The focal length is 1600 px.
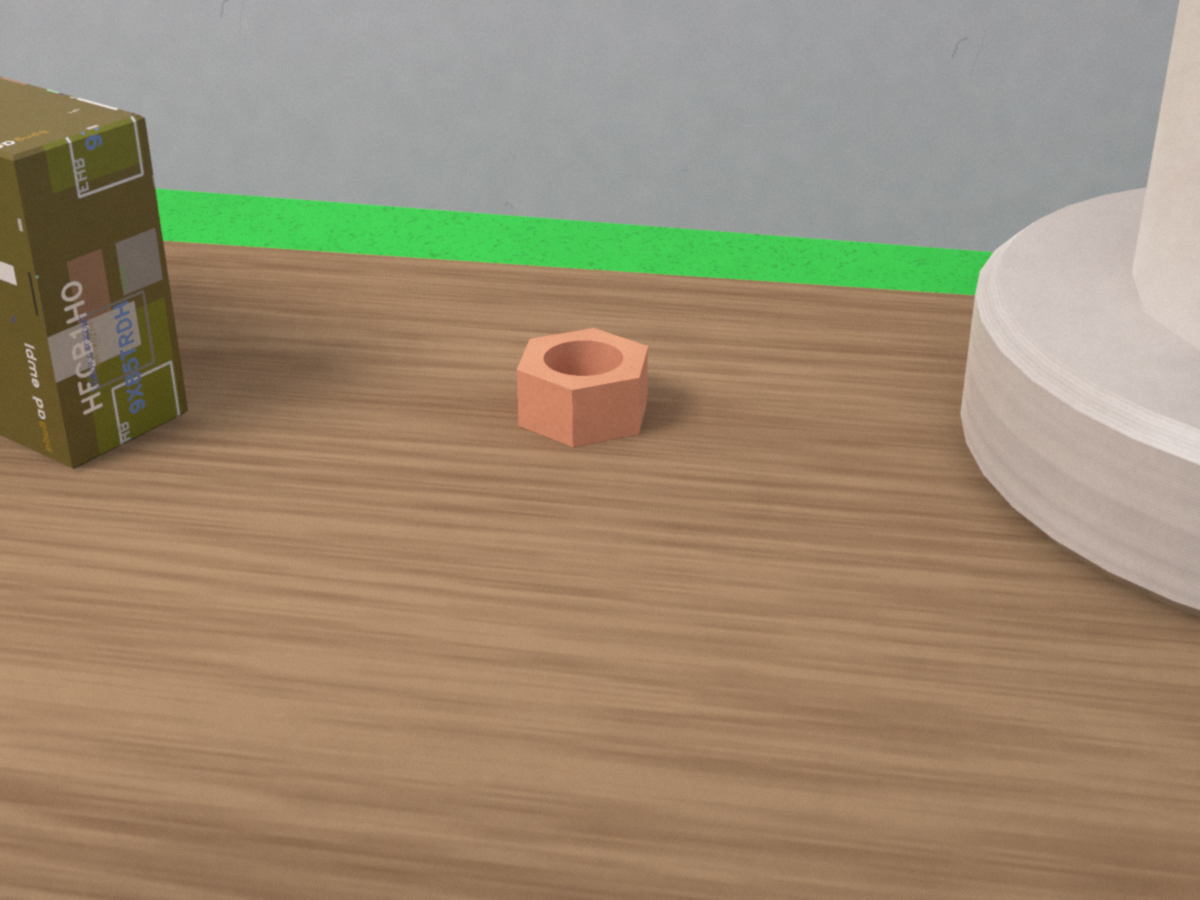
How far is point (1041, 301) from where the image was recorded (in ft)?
1.018

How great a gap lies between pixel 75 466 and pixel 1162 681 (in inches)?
8.28

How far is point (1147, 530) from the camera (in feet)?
0.904

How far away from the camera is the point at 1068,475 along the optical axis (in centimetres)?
28.6

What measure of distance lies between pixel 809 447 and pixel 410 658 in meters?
0.104

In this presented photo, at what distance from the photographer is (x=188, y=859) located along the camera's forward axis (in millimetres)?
229

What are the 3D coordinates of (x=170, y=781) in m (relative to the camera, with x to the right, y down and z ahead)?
(-0.065, 0.050, 0.243)

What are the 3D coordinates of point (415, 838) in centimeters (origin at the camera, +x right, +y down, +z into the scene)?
(-2.7, 5.6, 23.2)

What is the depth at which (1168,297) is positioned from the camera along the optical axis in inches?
11.73

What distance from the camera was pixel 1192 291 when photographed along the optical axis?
11.45 inches

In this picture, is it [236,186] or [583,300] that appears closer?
[583,300]

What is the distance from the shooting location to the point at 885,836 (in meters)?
0.232

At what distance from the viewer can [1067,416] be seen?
0.283 m

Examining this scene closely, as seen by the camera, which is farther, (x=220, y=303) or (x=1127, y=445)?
(x=220, y=303)

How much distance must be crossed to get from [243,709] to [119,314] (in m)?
0.102

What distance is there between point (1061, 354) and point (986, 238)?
46.5 centimetres

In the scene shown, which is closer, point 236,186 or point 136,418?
point 136,418

